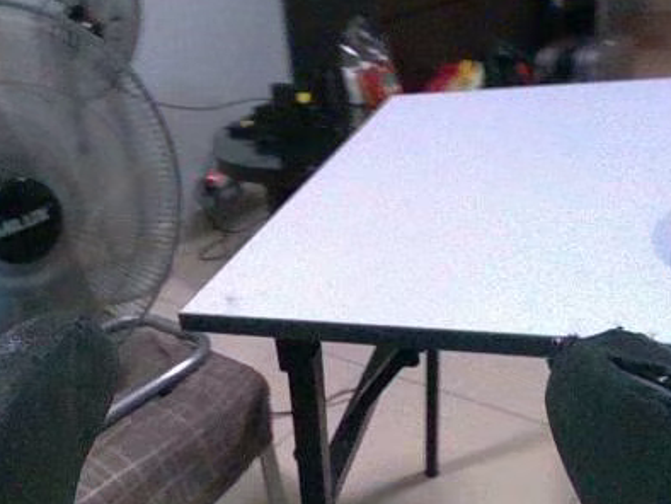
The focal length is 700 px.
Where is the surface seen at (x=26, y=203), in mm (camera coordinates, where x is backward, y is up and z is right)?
(-692, 50, -318)

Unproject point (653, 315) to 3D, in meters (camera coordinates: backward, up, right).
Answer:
(-0.413, -0.037, 0.181)

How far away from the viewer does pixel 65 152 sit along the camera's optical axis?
0.729 meters

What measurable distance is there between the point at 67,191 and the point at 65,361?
2.311 feet

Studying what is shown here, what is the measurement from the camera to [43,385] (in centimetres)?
7.3

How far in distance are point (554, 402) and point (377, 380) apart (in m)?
0.619

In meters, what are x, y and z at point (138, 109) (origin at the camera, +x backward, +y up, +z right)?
(-0.746, 0.154, -0.214)

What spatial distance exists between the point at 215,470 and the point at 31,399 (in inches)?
30.65

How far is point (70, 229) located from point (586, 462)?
73.5 cm

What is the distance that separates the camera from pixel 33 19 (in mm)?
694

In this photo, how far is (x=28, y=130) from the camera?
2.288 ft

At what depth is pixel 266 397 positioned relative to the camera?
2.845 ft

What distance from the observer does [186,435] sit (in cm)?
77.8

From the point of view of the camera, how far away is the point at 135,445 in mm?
754

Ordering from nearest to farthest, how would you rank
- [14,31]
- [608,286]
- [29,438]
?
[29,438]
[608,286]
[14,31]

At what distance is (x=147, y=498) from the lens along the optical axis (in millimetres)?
722

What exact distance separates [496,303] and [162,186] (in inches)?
18.03

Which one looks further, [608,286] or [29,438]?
[608,286]

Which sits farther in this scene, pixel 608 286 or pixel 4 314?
pixel 4 314

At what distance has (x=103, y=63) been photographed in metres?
0.721

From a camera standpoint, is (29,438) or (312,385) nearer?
(29,438)

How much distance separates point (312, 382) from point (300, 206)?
16.8 cm

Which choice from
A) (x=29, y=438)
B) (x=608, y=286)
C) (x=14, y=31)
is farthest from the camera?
(x=14, y=31)
